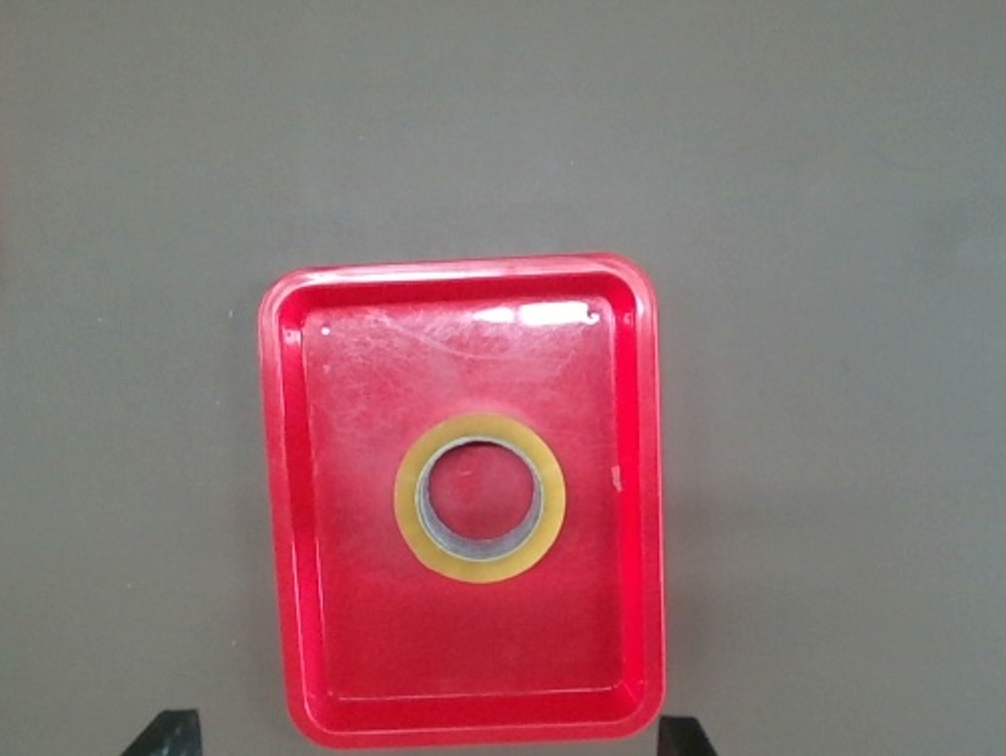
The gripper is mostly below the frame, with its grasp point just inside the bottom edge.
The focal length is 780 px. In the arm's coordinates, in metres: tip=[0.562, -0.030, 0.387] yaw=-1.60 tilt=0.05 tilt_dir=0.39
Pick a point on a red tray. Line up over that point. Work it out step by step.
Red tray: pixel (467, 638)
Going straight down, the gripper lands at: (479, 497)
Error right in the image ≈ -0.010 m
Error up in the image ≈ -0.104 m
Image right, in the arm's axes = (cos(yaw), sin(yaw)) = (cos(-1.60), sin(-1.60)) = (-0.029, -1.000)
Image up, in the arm's axes = (-sin(yaw), cos(yaw)) = (1.000, -0.029)
Move = error right × image right + error up × image up = -0.010 × (-0.029, -1.000) + (-0.104) × (1.000, -0.029) = (-0.104, 0.013) m
New position = tip + move = (0.562, -0.030) + (-0.104, 0.013) = (0.458, -0.017) m
Length of the move = √((-0.104)² + 0.013²) = 0.105 m
Lined up before the move (within 0.02 m)? 0.105 ≥ 0.02, so no
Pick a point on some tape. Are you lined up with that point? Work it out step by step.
Tape: pixel (471, 560)
Going straight down, the gripper lands at: (479, 497)
Error right in the image ≈ -0.005 m
Error up in the image ≈ -0.036 m
Image right, in the arm's axes = (cos(yaw), sin(yaw)) = (cos(-1.60), sin(-1.60)) = (-0.029, -1.000)
Image up, in the arm's axes = (-sin(yaw), cos(yaw)) = (1.000, -0.029)
Move = error right × image right + error up × image up = -0.005 × (-0.029, -1.000) + (-0.036) × (1.000, -0.029) = (-0.036, 0.006) m
New position = tip + move = (0.562, -0.030) + (-0.036, 0.006) = (0.526, -0.024) m
Length of the move = √((-0.036)² + 0.006²) = 0.036 m
Lined up (within 0.02 m)? 0.036 ≥ 0.02, so no
